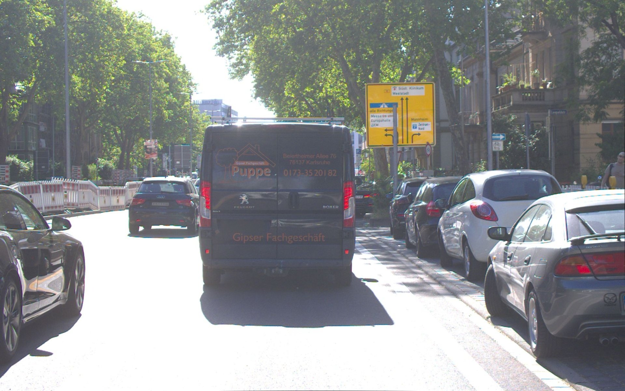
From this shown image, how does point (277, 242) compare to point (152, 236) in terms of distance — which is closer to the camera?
point (277, 242)

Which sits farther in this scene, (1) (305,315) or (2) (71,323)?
(1) (305,315)

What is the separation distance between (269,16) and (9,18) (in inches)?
534

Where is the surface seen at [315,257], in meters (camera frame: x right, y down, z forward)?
(0.06, 0.82, 13.94)

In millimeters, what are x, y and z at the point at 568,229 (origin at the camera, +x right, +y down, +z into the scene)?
(2060, 298, 8902)

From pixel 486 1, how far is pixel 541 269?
33039 millimetres

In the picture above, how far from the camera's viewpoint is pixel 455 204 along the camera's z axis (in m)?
17.1

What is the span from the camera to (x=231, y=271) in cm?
1380

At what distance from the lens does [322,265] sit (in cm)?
1398

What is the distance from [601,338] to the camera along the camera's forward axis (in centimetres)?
854

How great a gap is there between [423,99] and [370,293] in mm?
40514

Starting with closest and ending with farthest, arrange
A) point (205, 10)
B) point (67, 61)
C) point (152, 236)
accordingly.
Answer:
point (152, 236) → point (205, 10) → point (67, 61)

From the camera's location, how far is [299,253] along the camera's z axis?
14.0 m

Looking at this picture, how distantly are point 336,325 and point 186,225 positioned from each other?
1647 centimetres

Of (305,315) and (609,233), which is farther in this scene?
(305,315)

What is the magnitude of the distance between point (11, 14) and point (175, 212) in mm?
35136

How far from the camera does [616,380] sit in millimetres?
8269

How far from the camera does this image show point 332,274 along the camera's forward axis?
14012mm

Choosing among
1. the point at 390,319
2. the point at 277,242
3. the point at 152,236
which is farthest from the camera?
the point at 152,236

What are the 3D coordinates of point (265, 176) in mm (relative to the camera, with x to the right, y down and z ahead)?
(-566, -190, 13894)

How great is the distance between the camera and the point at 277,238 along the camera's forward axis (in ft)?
45.6

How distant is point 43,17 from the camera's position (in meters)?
67.1

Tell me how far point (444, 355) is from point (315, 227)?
181 inches
